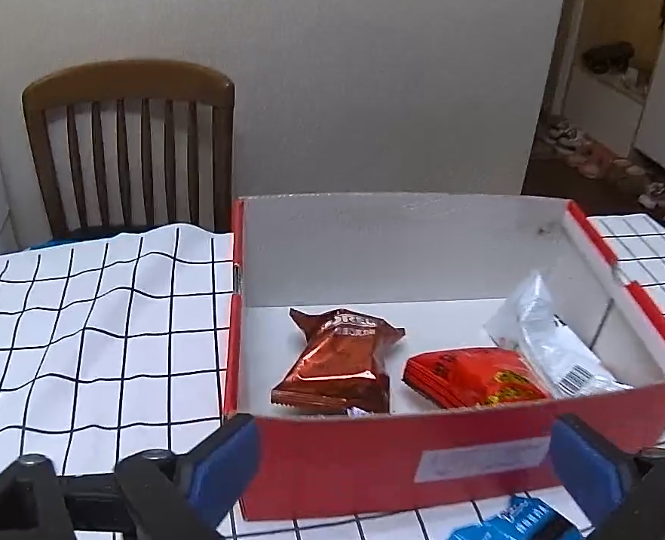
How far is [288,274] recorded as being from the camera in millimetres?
449

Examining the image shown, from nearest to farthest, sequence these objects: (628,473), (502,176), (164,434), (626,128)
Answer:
(628,473), (164,434), (502,176), (626,128)

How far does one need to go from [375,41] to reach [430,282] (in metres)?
0.79

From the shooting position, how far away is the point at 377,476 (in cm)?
28.6

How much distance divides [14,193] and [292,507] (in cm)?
106.2

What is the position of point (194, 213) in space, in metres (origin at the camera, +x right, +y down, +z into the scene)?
(-0.283, -0.116, 1.125)

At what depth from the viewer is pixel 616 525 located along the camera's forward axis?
6.7 cm

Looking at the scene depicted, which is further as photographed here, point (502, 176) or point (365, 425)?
point (502, 176)

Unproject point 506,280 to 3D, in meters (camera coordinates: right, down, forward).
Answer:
(0.151, 0.008, 0.475)

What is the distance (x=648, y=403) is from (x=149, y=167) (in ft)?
3.36

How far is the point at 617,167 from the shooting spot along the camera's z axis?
2.37 metres

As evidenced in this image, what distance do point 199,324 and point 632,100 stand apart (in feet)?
8.43

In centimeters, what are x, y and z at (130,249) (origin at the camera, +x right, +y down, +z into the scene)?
(-19.1, -2.0, 50.8)

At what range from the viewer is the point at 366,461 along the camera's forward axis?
27.4 centimetres

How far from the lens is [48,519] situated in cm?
7.5

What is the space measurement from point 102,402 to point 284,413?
135mm

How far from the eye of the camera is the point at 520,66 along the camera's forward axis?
47.34 inches

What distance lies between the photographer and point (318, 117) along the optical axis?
1.17 metres

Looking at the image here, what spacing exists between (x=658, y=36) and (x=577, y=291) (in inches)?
106.97

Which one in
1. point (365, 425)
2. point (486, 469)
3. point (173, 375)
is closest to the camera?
point (365, 425)

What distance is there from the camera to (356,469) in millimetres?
279

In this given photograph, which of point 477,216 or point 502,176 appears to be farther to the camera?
point 502,176

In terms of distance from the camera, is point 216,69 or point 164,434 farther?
point 216,69
